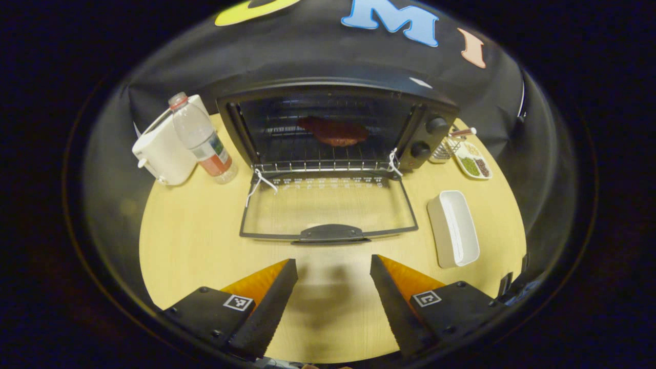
From the camera, how far is the black electric oven at pixel column 430, row 110? Round it. Say it as you would aloud. If it isn't there, say skip.
Seventeen centimetres.
Locate a white rectangular tray with one point. If it isn't there, say skip.
column 453, row 228
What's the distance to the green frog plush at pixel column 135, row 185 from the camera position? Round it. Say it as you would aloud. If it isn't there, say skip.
skip
